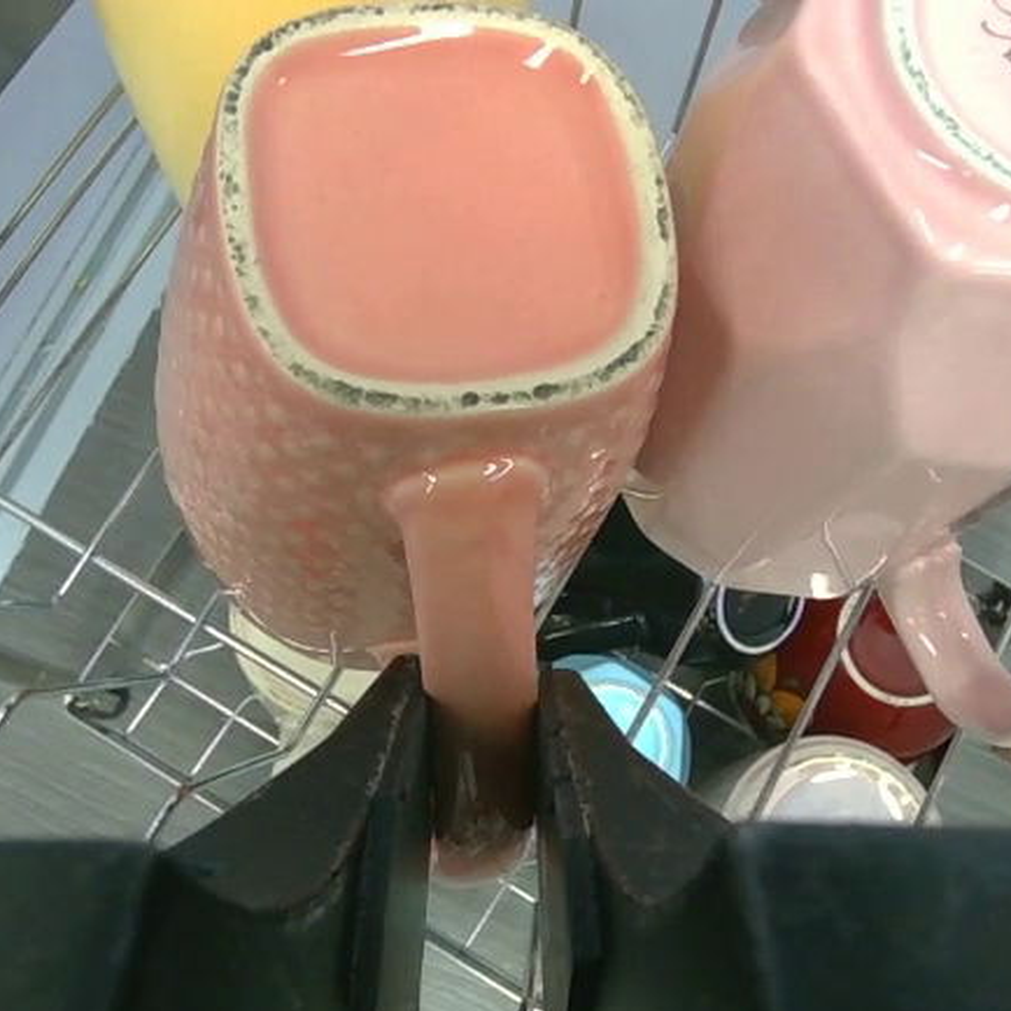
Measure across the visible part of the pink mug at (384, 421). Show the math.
True size ≈ 6.1 cm
Opposite edges: (160, 373), (626, 474)
Size in the image = sqrt((626 - 160)^2 + (474 - 373)^2) = 477 px
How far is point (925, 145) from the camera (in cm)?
10.4
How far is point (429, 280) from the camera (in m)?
0.109
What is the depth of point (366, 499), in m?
0.117
